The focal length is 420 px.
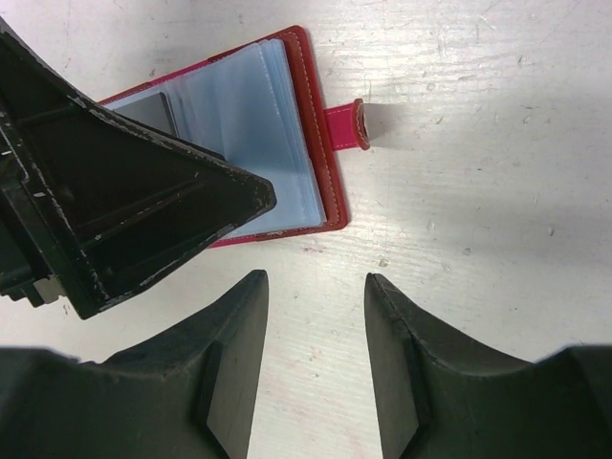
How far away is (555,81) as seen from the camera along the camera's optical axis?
6.65 inches

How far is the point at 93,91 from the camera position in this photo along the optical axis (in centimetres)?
26.9

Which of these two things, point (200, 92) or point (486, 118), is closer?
point (486, 118)

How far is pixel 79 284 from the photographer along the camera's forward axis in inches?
5.21

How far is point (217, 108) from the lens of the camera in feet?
0.75

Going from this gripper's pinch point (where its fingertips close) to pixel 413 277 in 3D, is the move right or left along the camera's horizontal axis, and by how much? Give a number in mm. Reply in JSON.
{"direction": "right", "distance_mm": 54}

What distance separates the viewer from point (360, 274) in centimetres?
22.9

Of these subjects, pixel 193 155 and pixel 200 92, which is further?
pixel 200 92

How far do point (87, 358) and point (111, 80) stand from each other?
0.23m

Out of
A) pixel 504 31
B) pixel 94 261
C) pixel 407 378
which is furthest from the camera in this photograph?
pixel 504 31

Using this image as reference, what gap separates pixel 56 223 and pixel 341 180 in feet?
0.44

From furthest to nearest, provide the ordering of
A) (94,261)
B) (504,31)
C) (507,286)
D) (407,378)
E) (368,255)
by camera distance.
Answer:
(368,255) → (507,286) → (504,31) → (94,261) → (407,378)

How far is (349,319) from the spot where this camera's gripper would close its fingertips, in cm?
9.8

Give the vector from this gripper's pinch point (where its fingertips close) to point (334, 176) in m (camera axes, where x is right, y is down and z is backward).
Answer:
(0.012, -0.045, -0.066)

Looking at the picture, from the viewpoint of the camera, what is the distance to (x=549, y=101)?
172 mm

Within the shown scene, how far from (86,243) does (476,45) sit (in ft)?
0.57

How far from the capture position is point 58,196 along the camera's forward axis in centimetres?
13.1

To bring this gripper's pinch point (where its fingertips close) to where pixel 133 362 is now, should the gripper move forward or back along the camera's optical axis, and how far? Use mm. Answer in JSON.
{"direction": "back", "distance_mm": 81}

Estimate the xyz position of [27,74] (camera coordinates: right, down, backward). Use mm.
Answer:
(-78, -44, -118)

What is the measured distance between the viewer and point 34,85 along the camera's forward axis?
0.394ft

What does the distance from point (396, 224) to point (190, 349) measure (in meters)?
0.15

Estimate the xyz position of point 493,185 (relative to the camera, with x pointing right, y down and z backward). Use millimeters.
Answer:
(88, -21, -189)

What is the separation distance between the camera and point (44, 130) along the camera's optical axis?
0.13 meters

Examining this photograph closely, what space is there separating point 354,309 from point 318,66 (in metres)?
0.13

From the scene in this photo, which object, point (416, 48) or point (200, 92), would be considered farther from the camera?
point (200, 92)

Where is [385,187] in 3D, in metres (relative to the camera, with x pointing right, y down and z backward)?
(0.041, -0.021, -0.210)

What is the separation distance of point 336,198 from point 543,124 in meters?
0.10
